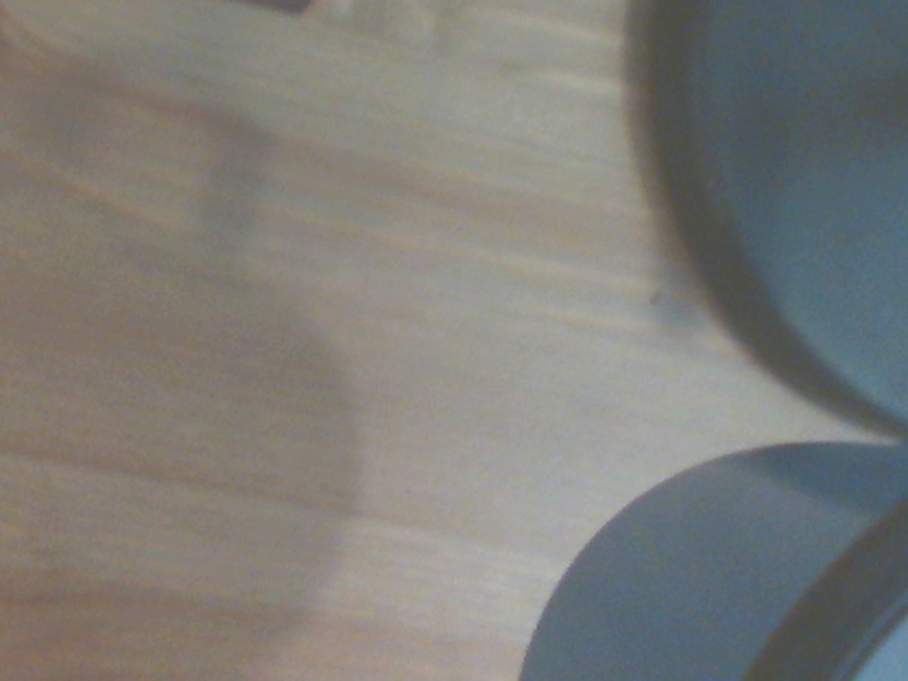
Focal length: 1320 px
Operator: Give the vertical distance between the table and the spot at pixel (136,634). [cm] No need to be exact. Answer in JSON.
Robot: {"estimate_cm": 0}
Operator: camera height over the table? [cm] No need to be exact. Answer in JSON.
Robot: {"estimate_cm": 26}
